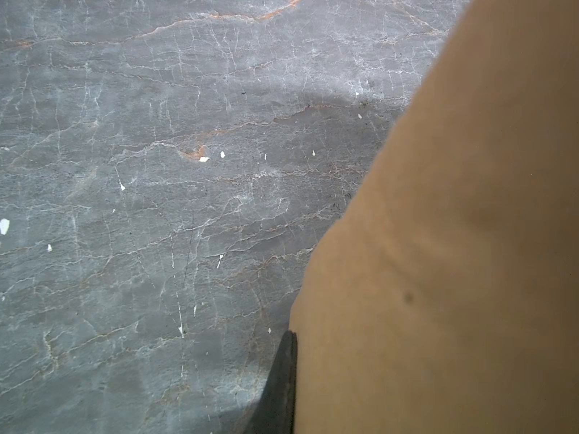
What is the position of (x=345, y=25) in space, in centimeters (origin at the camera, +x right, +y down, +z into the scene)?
(6.0, -19.2, 24.8)

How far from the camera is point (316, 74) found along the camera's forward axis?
22.5 cm

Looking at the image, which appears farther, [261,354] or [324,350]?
[261,354]

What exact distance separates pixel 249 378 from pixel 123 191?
0.481 ft

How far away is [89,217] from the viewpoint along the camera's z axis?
17.6cm

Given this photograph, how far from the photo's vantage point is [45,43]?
22.0 centimetres

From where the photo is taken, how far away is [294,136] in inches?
7.98

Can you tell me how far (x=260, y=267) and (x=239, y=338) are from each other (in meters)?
0.042

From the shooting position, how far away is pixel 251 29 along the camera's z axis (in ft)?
0.781

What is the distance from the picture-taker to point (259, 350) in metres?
0.154

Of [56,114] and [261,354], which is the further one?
[56,114]

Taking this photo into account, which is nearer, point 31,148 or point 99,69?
point 31,148

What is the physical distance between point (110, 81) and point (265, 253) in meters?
0.192

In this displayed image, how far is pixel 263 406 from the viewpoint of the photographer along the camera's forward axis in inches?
2.58

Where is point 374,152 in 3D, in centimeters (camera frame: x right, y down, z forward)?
(7.3, -5.2, 20.2)

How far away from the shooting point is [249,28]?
23.9cm

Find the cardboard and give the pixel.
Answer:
(503, 225)

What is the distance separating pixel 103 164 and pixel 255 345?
163mm
